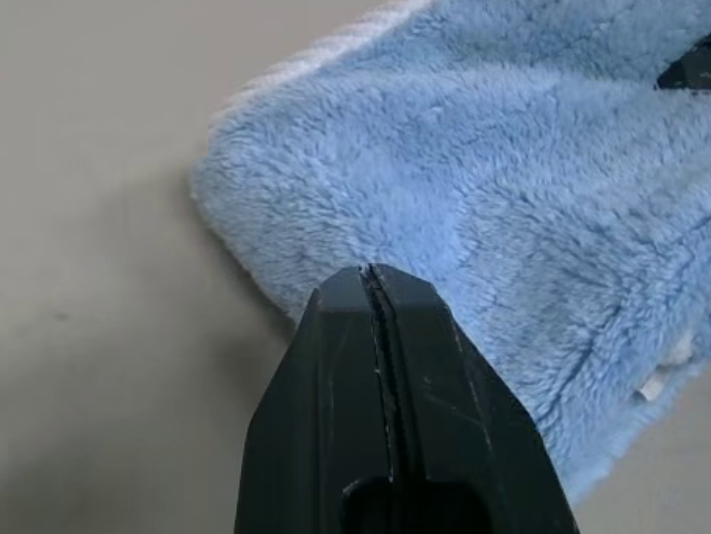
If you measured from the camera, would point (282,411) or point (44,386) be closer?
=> point (282,411)
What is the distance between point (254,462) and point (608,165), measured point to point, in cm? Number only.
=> 11.4
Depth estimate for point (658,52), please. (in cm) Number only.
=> 17.1
